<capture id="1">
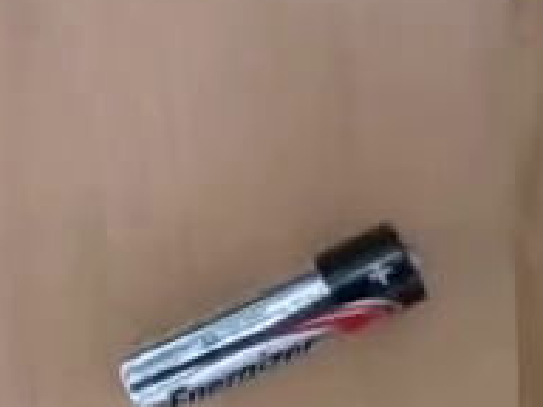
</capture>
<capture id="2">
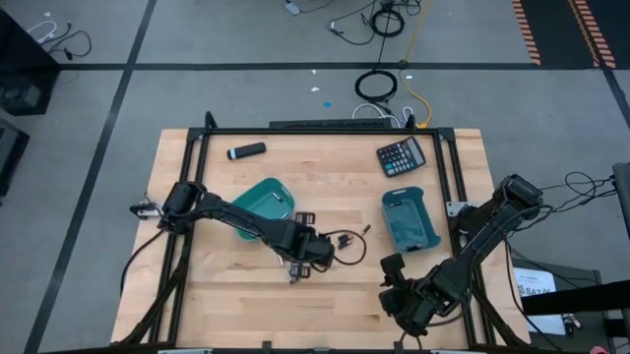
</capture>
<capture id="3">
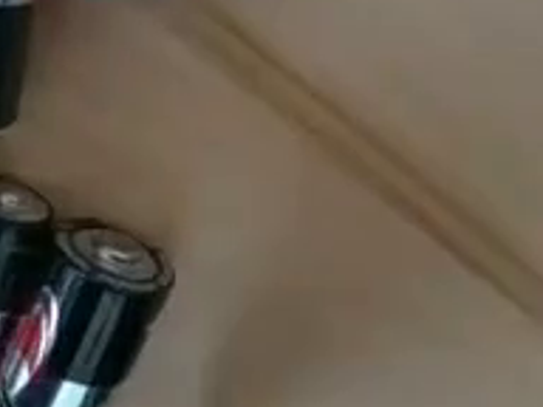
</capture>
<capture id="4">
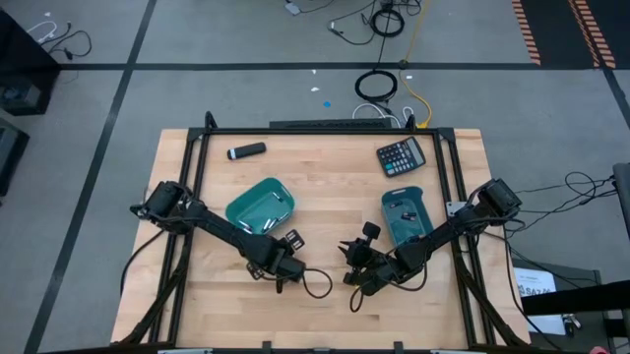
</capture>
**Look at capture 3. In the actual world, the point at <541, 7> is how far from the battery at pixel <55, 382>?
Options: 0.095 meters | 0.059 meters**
0.059 meters

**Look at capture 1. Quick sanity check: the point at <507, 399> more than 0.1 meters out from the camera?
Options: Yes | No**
Yes

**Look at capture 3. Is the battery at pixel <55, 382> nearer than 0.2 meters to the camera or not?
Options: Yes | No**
Yes

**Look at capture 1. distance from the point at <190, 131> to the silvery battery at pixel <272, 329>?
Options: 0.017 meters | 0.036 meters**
0.036 meters

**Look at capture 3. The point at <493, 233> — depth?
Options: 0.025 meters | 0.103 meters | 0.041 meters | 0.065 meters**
0.103 meters

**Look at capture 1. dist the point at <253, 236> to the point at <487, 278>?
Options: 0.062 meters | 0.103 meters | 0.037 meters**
0.037 meters

